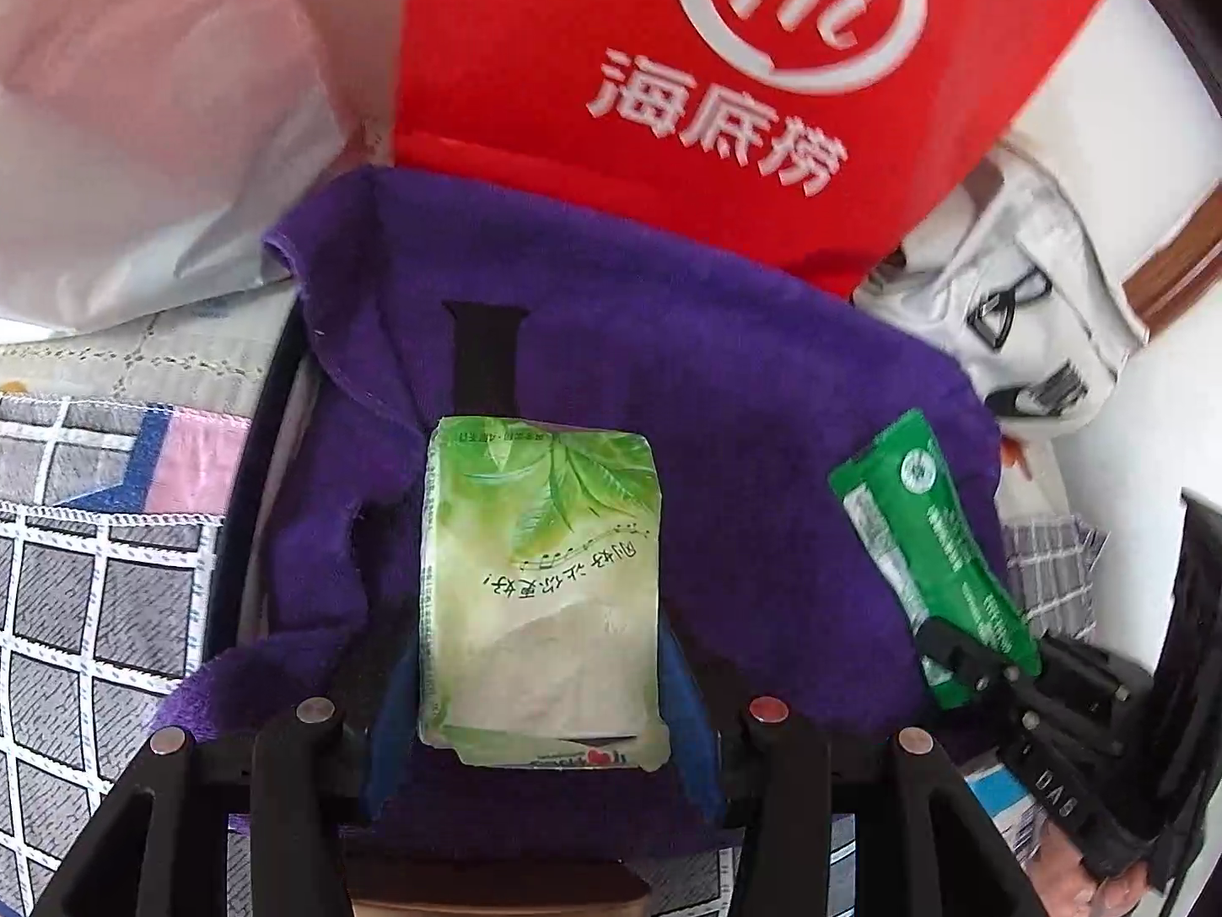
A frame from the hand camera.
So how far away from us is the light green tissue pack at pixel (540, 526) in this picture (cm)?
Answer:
11.2 centimeters
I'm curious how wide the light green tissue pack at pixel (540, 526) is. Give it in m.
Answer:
0.051 meters
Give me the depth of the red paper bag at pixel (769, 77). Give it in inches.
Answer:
4.7 inches
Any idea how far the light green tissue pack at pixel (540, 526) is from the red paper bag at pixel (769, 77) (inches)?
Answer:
6.4 inches
